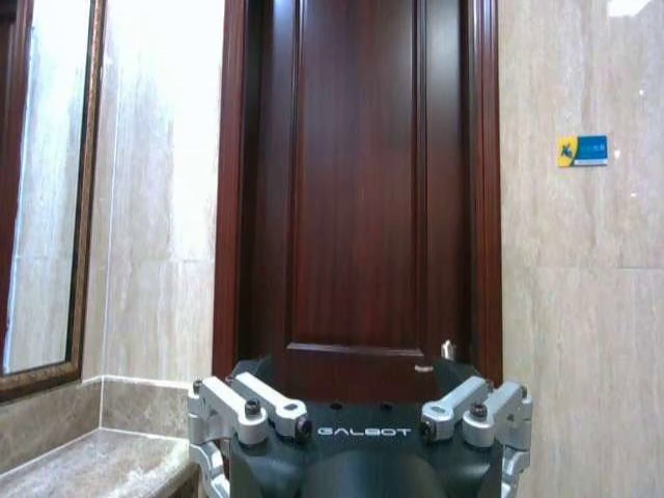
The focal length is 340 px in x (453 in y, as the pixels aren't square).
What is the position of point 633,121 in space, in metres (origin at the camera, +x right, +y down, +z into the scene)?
(0.786, -0.266, 0.898)

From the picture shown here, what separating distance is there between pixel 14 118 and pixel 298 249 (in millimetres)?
925

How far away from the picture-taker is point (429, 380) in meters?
1.007

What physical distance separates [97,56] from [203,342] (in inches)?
30.85

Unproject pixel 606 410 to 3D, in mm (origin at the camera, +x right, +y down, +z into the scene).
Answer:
(681, 297, 856)

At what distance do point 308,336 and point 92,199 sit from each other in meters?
0.746

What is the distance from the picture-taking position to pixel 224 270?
39.51 inches

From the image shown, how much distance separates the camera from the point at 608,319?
871 mm

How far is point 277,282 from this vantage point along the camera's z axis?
42.89 inches

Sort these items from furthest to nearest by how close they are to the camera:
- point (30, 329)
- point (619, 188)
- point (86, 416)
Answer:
point (30, 329) > point (86, 416) > point (619, 188)

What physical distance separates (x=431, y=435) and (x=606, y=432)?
1011 mm

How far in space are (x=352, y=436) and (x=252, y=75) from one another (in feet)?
3.708

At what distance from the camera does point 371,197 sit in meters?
1.075

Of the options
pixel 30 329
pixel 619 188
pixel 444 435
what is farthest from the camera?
pixel 30 329

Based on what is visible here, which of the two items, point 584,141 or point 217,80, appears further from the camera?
point 217,80

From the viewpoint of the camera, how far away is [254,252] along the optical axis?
110.2cm

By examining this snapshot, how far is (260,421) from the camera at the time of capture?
0.444ft

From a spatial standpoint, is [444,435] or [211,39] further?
[211,39]

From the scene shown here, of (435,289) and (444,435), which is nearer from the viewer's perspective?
(444,435)

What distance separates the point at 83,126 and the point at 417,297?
109.9cm

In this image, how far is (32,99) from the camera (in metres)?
1.107

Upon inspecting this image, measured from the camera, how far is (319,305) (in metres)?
1.071

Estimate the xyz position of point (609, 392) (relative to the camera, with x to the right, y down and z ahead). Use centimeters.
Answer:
(69.0, 26.4, 85.8)
